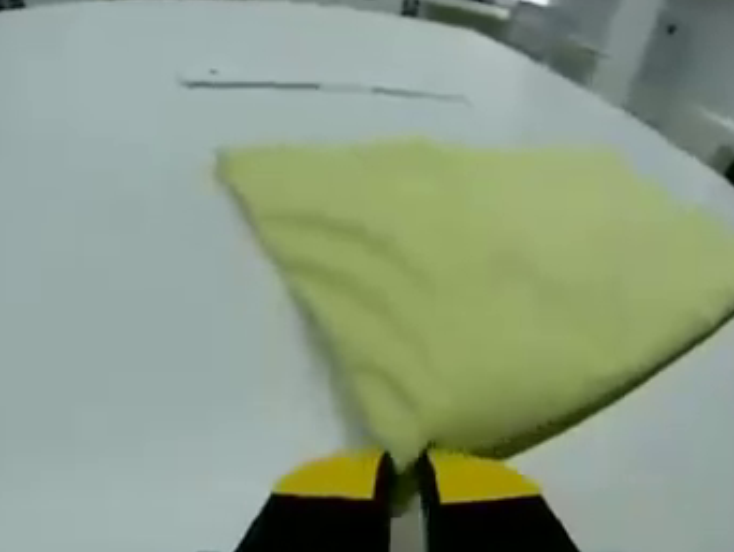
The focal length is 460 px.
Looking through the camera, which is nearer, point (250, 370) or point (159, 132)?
point (250, 370)

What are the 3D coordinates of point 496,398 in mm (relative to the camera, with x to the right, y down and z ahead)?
(43, 42, 146)

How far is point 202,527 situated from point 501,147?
337 millimetres

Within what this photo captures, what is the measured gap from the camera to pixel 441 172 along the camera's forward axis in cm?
27.5

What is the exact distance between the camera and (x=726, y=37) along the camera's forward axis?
109.72 inches

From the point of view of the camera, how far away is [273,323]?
0.543 ft

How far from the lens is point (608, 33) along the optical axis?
320.3 cm

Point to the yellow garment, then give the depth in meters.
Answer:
(505,278), 0.200 meters

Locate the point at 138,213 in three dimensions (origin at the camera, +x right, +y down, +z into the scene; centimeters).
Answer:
(-10.9, -2.9, 19.7)

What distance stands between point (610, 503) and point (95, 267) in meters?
0.213

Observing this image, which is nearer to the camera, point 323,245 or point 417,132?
point 323,245

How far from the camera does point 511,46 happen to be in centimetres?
219.4

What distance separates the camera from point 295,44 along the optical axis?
1.670ft

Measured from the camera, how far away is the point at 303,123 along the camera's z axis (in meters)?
0.309

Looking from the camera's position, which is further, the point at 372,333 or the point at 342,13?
the point at 342,13

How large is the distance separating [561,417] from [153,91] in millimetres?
356

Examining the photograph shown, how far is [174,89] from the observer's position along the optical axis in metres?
0.326

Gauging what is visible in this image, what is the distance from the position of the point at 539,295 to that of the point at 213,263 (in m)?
0.143
